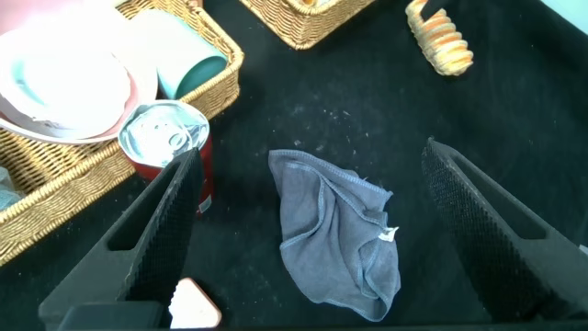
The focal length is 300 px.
camera depth of the spot at (x=290, y=94) (inches): 15.9
the spot at (x=205, y=279) depth (inches): 11.9
sensor-to-spot at (x=185, y=182) distance (inches): 3.9
camera depth of the spot at (x=211, y=62) (inches): 12.6
extra camera distance the spot at (x=409, y=227) compared to the spot at (x=191, y=313) (inches): 4.1
the spot at (x=290, y=94) to the spot at (x=191, y=313) straight line (inches): 11.1
the spot at (x=344, y=94) depth (from camera) (inches): 16.6
